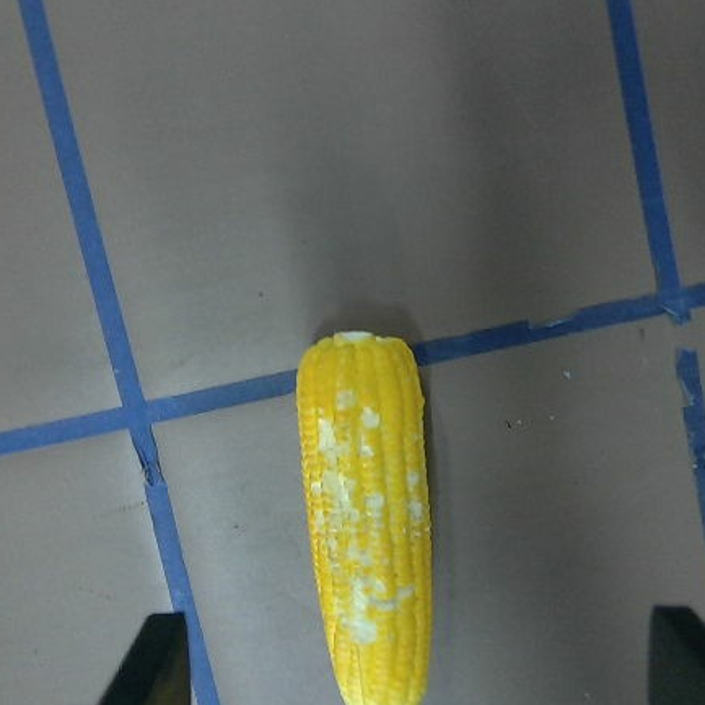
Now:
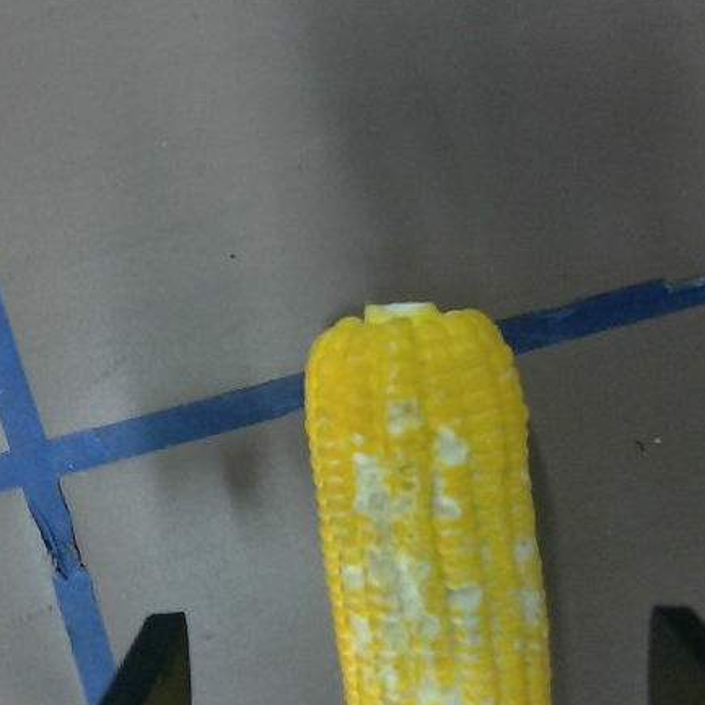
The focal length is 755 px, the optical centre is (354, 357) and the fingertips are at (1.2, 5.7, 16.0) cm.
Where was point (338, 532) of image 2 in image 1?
[309, 462]
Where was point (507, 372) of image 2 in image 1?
[407, 377]
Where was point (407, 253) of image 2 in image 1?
[367, 297]
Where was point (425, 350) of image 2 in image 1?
[359, 364]
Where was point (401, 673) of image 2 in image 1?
[338, 541]
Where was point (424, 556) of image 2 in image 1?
[352, 477]
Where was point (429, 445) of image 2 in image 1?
[357, 417]
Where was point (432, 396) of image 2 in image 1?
[361, 390]
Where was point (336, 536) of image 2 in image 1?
[308, 465]
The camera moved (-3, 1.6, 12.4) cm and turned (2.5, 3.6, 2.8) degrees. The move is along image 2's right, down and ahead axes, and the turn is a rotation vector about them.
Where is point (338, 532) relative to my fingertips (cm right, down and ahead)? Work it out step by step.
Match in image 1: (309, 462)
Lens distortion: small
With the camera's turn undone = (309, 462) rotated by (-2.5, -3.6, -2.8) degrees = (267, 500)
Disparity in x = 267 − 338 = -71 px
Pixels from centre = 267 − 354 = -87 px
Depth = (focal length × move right − pixels from centre × move ahead) ÷ disparity = (755 × (-3) − (-87) × 12.4) ÷ (-71) = (-2265 − (-1078.8)) ÷ (-71) = -1186.2 ÷ (-71) = 16.7 cm
Right of the camera = (x − centre x) × depth ÷ focal length = (338 − 354) × 16.7 ÷ 755 = -0.4 cm
Down from the camera = (y − centre y) × depth ÷ focal length = (532 − 357) × 16.7 ÷ 755 = 3.9 cm
From the fingertips = (right, down, depth) − fingertips = (-0.4, 3.9, 16.7) − (1.2, 5.7, 16.0) = (-1.6, -1.8, 0.7) cm
Between the fingers? no
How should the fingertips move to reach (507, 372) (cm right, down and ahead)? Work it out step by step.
Match in image 1: (407, 377)
Lens distortion: small
With the camera's turn undone = (407, 377) rotated by (-2.5, -3.6, -2.8) degrees = (361, 408)
Disparity in x = 361 − 507 = -146 px
Pixels from centre = 361 − 354 = 7 px
Depth = (focal length × move right − pixels from centre × move ahead) ÷ disparity = (755 × (-3) − 7 × 12.4) ÷ (-146) = (-2265 − 86.8) ÷ (-146) = -2351.8 ÷ (-146) = 16.1 cm
Right of the camera = (x − centre x) × depth ÷ focal length = (507 − 354) × 16.1 ÷ 755 = 3.3 cm
Down from the camera = (y − centre y) × depth ÷ focal length = (372 − 357) × 16.1 ÷ 755 = 0.3 cm
From the fingertips = (right, down, depth) − fingertips = (3.3, 0.3, 16.1) − (1.2, 5.7, 16.0) = (2.1, -5.4, 0.1) cm
Between the fingers? no
